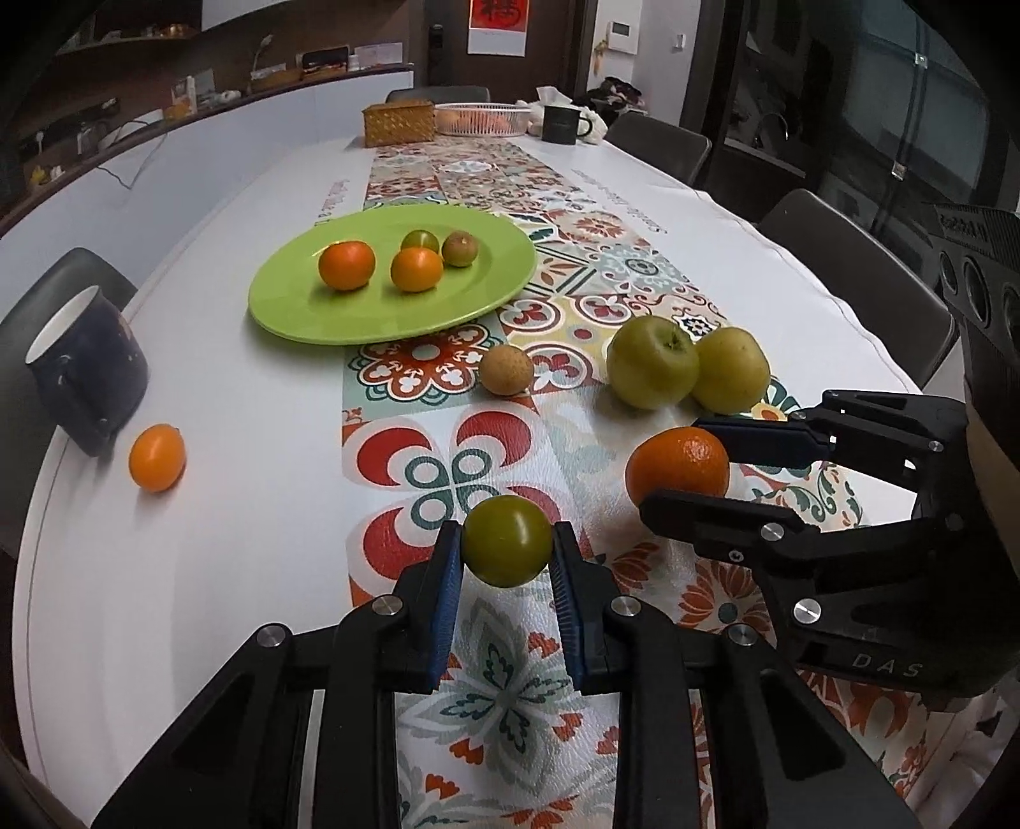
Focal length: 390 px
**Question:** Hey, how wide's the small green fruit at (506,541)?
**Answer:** roughly 2.7 centimeters

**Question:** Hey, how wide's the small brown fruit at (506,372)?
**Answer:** roughly 2.8 centimeters

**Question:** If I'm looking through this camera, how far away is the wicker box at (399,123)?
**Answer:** 62.9 centimeters from the camera.

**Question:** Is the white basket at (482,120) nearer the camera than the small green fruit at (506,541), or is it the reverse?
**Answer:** the small green fruit

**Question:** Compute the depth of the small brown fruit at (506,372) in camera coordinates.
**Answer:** 18.9 centimeters from the camera.

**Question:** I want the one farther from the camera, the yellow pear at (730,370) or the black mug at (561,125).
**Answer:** The black mug, by depth.

